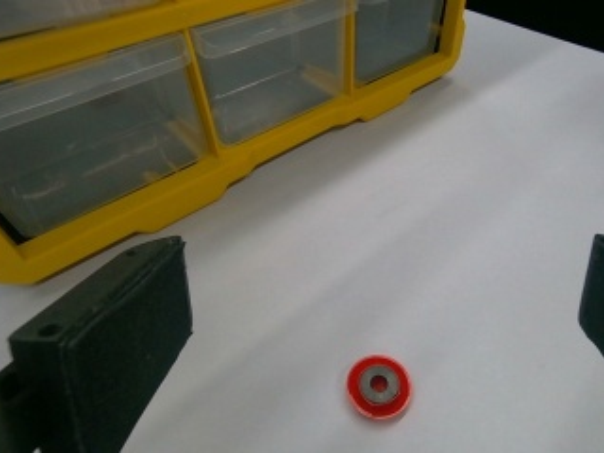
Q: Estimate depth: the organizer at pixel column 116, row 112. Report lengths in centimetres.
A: approx. 21.5 cm
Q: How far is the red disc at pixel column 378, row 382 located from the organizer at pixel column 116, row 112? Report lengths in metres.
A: approx. 0.191 m
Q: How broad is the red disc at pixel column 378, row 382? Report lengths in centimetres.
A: approx. 2.8 cm
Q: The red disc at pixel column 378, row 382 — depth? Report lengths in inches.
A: approx. 7.4 in
